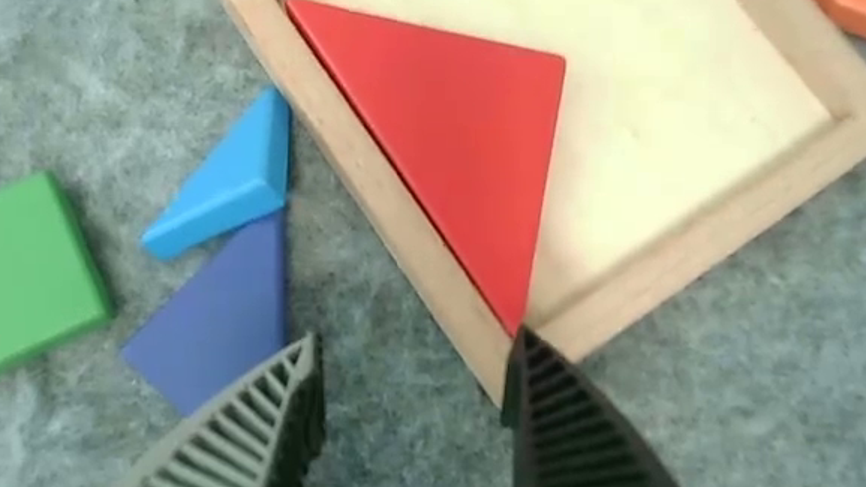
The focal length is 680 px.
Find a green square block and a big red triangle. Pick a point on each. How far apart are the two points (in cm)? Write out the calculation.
Green square block: pixel (0, 277), depth: about 14.4 cm
Big red triangle: pixel (456, 134), depth: about 15.7 cm
Gap in the image plane: about 10.3 cm
Depth gap = 15.7 - 14.4 = 1.3 cm
Straight-line distance = sqrt(gap in the image plane^2 + depth gap^2) = sqrt(10.3^2 + 1.3^2) = 10.4 cm
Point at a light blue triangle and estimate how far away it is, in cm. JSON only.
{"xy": [225, 186], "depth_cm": 14.5}
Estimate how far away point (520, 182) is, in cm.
15.7
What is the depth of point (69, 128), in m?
0.163
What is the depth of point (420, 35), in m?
0.161
